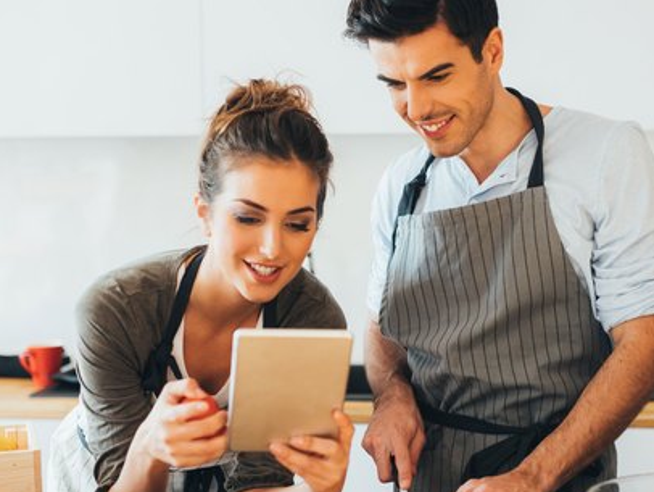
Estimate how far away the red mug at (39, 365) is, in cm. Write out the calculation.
Edges: (39, 345), (39, 391)
True size ≈ 12.2 cm
Apparent size = 391 − 345 = 46 px
Focal length ≈ 1270 px
Depth = focal length × true size ÷ apparent size = 1270 × 12.2 ÷ 46 = 336.8 cm
